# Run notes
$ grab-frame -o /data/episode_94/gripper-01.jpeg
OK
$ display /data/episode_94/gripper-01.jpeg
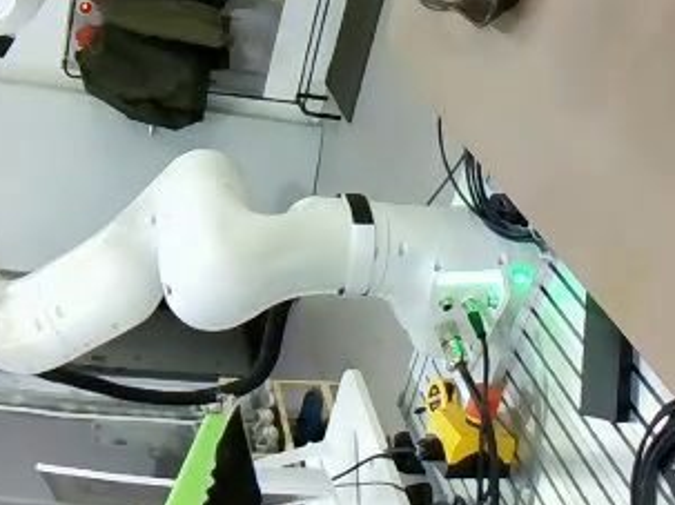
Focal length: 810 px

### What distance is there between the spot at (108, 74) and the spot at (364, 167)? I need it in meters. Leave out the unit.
1.27

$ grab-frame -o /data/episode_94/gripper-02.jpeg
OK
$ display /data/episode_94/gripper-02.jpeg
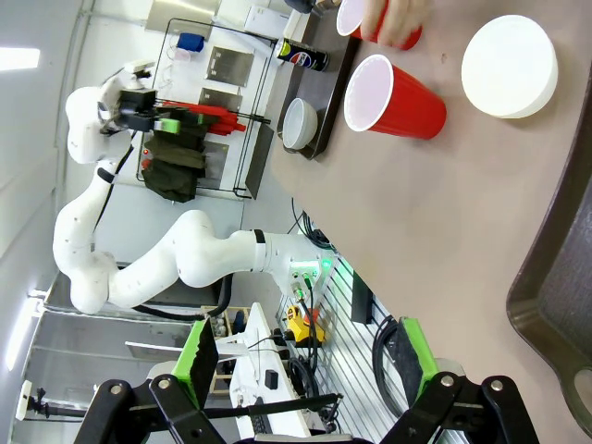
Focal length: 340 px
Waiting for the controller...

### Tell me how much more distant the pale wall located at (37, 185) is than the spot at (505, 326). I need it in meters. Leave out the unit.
2.55

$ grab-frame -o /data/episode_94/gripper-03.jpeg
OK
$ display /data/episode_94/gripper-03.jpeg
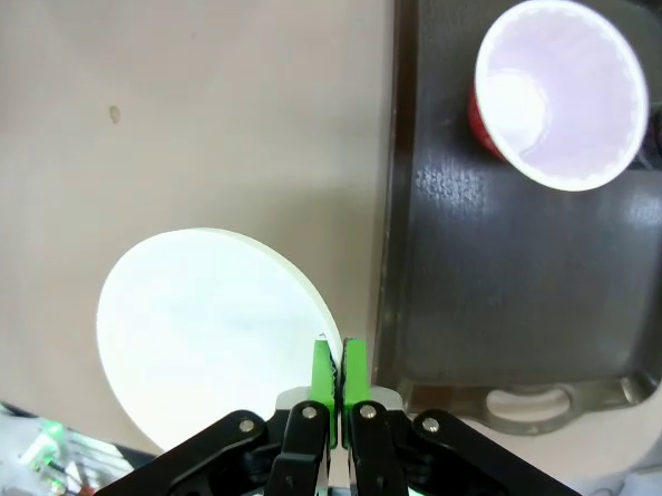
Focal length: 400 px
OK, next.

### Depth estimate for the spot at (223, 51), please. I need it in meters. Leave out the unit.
0.29

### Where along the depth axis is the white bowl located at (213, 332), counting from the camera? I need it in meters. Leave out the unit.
0.15

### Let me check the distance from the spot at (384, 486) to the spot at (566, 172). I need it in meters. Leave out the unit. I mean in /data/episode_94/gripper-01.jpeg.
0.65

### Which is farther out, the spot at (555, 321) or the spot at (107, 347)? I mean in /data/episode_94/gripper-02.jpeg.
spot at (107, 347)

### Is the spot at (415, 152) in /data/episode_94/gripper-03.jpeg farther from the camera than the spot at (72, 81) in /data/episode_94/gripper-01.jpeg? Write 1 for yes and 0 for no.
0

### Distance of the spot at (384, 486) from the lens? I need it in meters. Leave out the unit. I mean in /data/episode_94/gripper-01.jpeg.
1.09

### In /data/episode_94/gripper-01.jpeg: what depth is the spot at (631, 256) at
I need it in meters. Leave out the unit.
0.49

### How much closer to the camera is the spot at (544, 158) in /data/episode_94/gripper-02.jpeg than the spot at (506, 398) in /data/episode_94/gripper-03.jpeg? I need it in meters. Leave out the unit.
0.06

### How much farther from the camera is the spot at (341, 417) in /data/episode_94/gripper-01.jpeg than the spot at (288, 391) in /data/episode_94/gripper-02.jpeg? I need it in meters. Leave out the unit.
0.35

